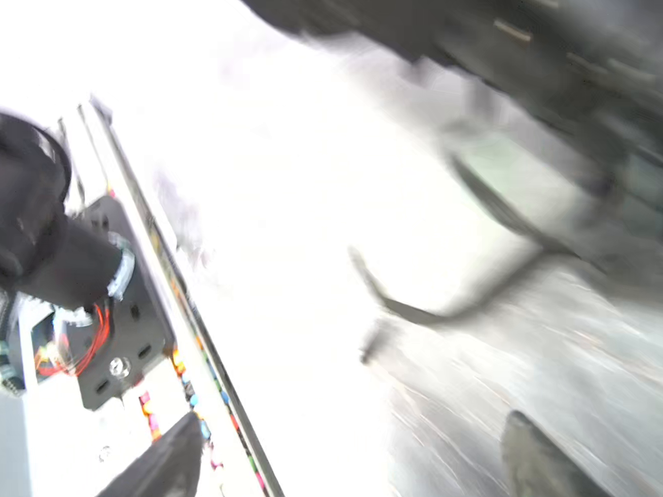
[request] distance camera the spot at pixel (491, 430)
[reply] That's 17.9 centimeters.
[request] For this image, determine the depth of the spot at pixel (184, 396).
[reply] 24.3 centimeters or so.
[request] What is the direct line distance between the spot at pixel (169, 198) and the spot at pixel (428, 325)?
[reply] That's roughly 27.3 centimeters.
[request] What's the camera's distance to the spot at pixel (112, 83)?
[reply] The depth is 50.0 centimeters.
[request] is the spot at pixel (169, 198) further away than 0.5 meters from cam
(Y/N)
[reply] N
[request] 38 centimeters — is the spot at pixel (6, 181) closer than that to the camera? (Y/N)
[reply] Y
